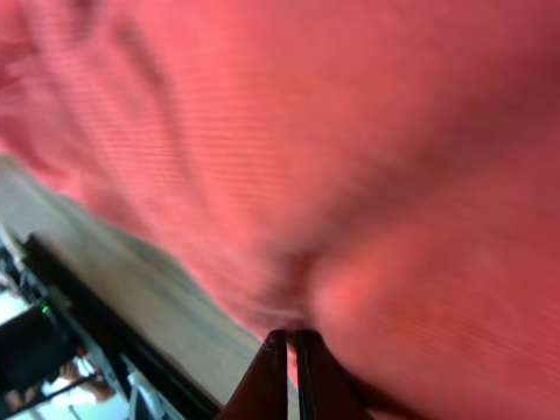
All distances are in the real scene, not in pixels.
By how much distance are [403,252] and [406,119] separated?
3.0 cm

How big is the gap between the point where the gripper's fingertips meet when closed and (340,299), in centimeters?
1.6

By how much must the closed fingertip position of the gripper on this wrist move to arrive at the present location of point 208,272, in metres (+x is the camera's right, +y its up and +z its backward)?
(-0.032, 0.011, -0.052)

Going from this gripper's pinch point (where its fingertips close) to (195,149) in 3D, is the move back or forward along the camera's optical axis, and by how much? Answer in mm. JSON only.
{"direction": "forward", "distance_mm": 20}

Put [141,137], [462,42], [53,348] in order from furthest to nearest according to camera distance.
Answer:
[53,348] > [141,137] > [462,42]

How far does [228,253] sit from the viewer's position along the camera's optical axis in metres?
0.13

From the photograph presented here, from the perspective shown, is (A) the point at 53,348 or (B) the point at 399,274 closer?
(B) the point at 399,274

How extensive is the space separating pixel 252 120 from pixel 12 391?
33.6 cm

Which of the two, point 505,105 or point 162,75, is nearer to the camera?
point 505,105

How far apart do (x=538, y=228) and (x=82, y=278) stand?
1.228 feet

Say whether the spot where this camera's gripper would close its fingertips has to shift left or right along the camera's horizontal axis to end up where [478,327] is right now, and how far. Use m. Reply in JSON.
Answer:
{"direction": "right", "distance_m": 0.038}

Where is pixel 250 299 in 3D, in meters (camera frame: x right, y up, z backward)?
(-0.010, -0.031, -0.131)

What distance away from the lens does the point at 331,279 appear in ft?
0.33

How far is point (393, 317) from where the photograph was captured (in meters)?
0.09

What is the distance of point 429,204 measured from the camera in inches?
2.96

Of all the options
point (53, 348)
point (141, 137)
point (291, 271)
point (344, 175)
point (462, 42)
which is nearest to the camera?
point (462, 42)

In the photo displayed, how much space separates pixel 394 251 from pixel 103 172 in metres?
0.14

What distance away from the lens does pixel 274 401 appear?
0.06m

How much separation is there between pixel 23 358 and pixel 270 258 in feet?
1.01

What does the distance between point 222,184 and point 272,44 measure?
4.3 cm

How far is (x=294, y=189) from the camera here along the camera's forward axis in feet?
0.31

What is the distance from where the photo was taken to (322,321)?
108 mm

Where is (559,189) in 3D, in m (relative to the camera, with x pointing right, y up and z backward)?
(0.047, 0.003, -0.061)

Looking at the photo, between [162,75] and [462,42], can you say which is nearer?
[462,42]

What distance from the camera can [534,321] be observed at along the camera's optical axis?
71 mm

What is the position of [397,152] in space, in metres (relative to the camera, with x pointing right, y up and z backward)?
(0.023, 0.011, -0.074)

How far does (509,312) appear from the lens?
0.07 metres
